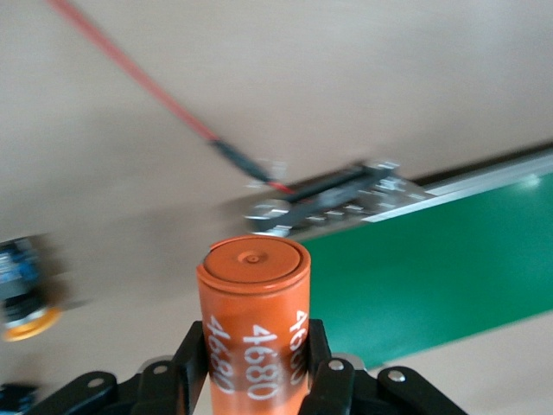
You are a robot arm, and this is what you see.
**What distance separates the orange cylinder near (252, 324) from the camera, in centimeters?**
11.5 centimeters

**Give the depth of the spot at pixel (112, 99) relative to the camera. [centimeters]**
24.9 centimeters

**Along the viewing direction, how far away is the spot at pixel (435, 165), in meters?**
0.313 meters

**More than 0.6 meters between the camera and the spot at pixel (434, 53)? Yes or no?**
no

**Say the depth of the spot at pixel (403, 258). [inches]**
10.4 inches

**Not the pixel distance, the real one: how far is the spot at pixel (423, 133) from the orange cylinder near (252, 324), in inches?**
10.0 inches

